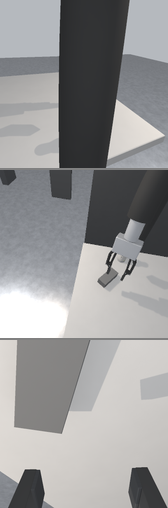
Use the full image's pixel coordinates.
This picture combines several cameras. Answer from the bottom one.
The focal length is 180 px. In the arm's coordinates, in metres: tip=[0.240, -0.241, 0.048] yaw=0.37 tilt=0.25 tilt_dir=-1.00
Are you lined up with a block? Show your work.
Block: pixel (48, 370)
Where the gripper would land: (79, 390)
Error right in the picture ≈ -0.022 m
Error up in the picture ≈ 0.043 m
Picture right, in the arm's axes = (cos(yaw), sin(yaw)) = (cos(0.37), sin(0.37)) = (0.932, 0.362)
Picture up, in the arm's axes = (-sin(yaw), cos(yaw)) = (-0.362, 0.932)
Move = error right * picture right + error up * picture up = -0.022 * (0.932, 0.362) + 0.043 * (-0.362, 0.932) = (-0.036, 0.032) m
New position = tip + move = (0.240, -0.241) + (-0.036, 0.032) = (0.204, -0.209) m
Length of the move = sqrt((-0.036)^2 + 0.032^2) = 0.048 m
Lined up (within 0.02 m)? 0.048 >= 0.02, so no
